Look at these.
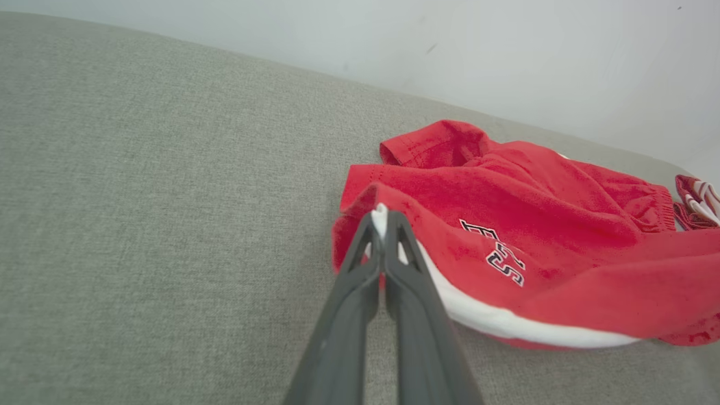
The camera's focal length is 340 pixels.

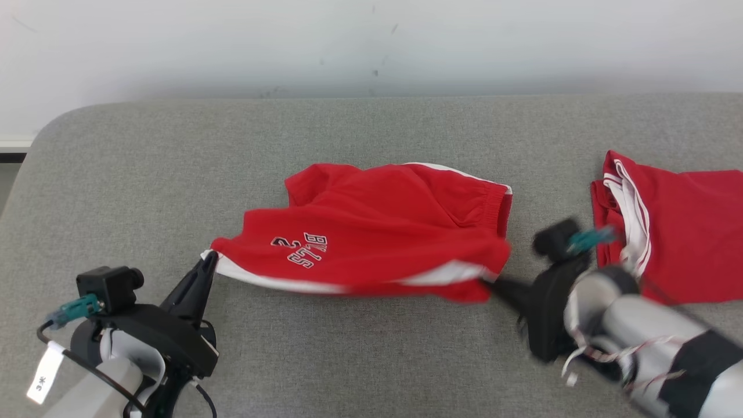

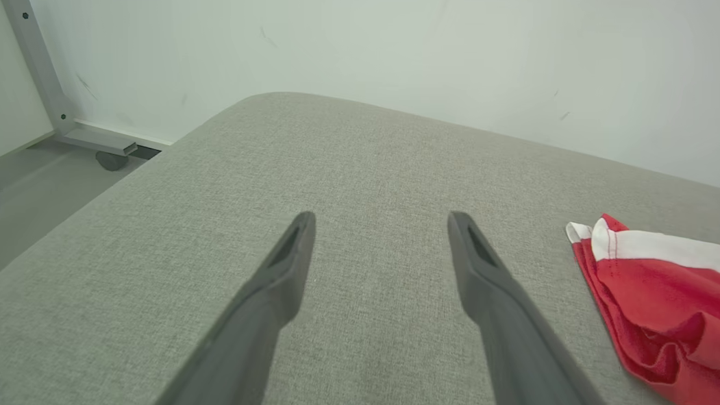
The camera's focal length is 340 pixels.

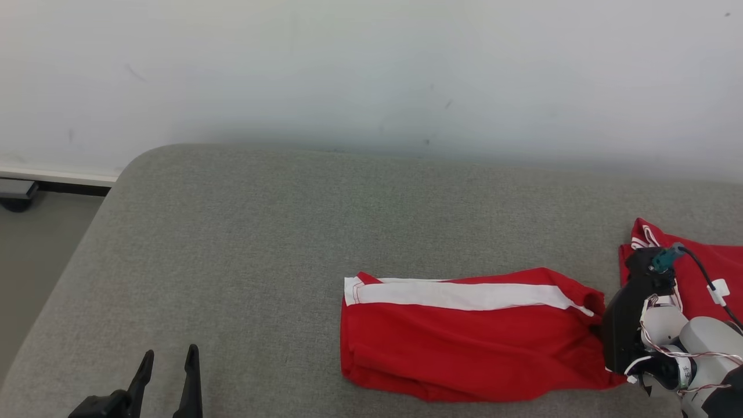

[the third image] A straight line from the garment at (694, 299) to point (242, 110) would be 45 centimeters long.
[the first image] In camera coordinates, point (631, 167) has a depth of 45 centimeters.
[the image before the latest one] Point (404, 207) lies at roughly 27 centimeters from the camera.
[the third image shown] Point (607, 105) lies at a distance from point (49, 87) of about 109 centimeters.
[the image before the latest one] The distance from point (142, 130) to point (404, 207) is 76 centimeters.
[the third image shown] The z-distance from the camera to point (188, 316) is 19 centimeters.
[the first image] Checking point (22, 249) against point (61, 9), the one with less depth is point (22, 249).
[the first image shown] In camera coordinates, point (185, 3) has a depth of 39 centimeters.
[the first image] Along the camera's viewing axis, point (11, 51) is 22 centimeters out.
